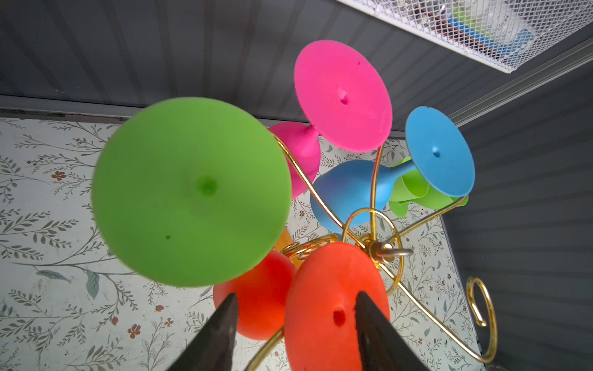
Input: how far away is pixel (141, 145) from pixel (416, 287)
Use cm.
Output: Approx. 67.9 cm
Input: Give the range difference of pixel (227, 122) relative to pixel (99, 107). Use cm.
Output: Approx. -27.5 cm
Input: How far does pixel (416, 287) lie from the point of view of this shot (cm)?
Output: Approx. 56.6 cm
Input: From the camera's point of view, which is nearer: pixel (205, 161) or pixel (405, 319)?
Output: Pixel (205, 161)
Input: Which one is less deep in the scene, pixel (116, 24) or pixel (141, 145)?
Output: Pixel (141, 145)
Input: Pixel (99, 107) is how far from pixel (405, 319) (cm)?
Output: Approx. 78.9 cm
